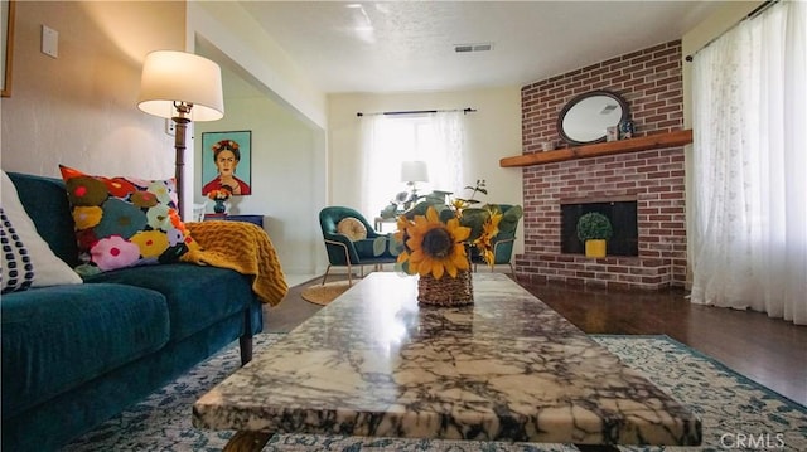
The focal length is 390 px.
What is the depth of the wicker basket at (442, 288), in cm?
101.2
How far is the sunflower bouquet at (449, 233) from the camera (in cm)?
92.9
